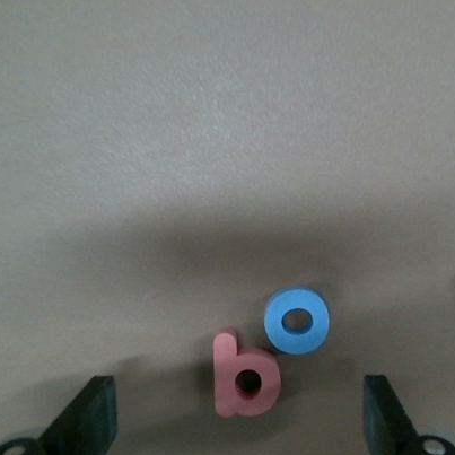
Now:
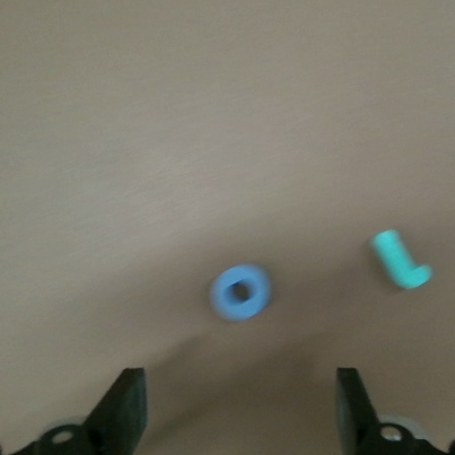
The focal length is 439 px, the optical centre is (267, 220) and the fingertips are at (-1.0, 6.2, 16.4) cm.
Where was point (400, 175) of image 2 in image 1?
out of view
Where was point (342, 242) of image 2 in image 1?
[429, 270]
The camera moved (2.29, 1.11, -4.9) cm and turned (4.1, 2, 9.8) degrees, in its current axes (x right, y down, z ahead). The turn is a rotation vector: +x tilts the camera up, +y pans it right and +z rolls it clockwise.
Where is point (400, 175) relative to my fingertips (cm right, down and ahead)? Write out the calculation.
Same point in image 1: out of view, so can't triangulate
Depth by eye: about 22.7 cm
Right of the camera = (x - centre x) * depth / focal length = (400 - 267) * 22.7 / 439 = 6.9 cm
Down from the camera = (y - centre y) * depth / focal length = (175 - 220) * 22.7 / 439 = -2.3 cm
Offset = (right, down, depth) - fingertips = (6.9, -2.3, 22.7) - (-1.0, 6.2, 16.4) = (7.9, -8.5, 6.3) cm
Between the fingers? no
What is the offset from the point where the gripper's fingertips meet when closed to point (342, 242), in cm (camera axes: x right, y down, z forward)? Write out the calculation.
Same point in image 1: (429, 270)
Lens distortion: small
Without the rotation = (429, 270) rotated by (-4.1, -2, -9.8) degrees = (422, 274)
Shift in x = 422 - 342 = 80 px
Pixels from centre = 422 - 267 = 155 px
Depth = (focal length * move right - pixels from centre * move ahead) / shift = (439 * 2.29 - 155 * (-4.9)) / 80 = (1005.31 - (-759.5)) / 80 = 1764.81 / 80 = 22.1 cm
Right of the camera = (x - centre x) * depth / focal length = (342 - 267) * 22.1 / 439 = 3.8 cm
Down from the camera = (y - centre y) * depth / focal length = (242 - 220) * 22.1 / 439 = 1.1 cm
Offset = (right, down, depth) - fingertips = (3.8, 1.1, 22.1) - (-1.0, 6.2, 16.4) = (4.8, -5.1, 5.7) cm
Between the fingers? no
